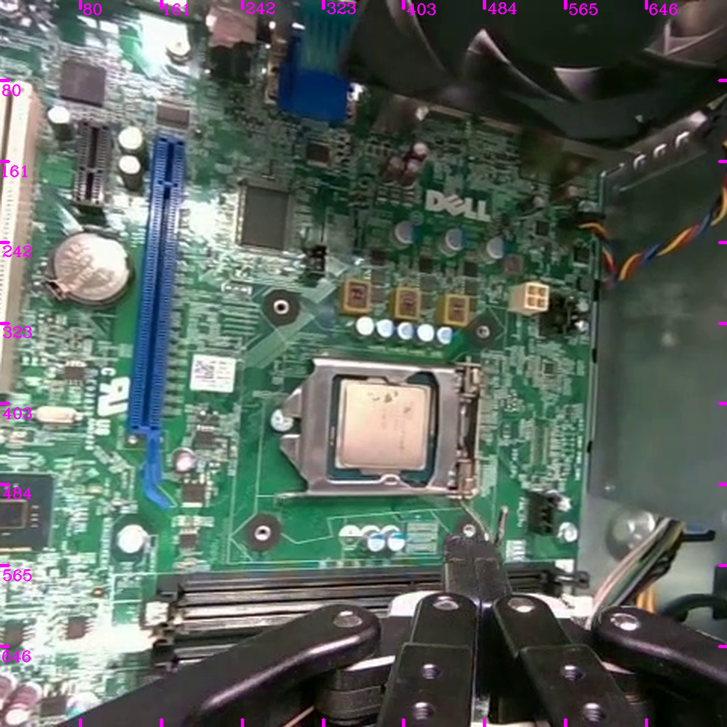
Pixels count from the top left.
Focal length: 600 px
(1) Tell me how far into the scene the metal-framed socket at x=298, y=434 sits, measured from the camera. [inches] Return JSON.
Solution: {"estimate_in": 8.0}
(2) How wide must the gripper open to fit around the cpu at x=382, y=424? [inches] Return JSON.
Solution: {"estimate_in": 1.3}
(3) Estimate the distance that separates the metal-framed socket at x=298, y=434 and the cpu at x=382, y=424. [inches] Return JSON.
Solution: {"estimate_in": 1.1}
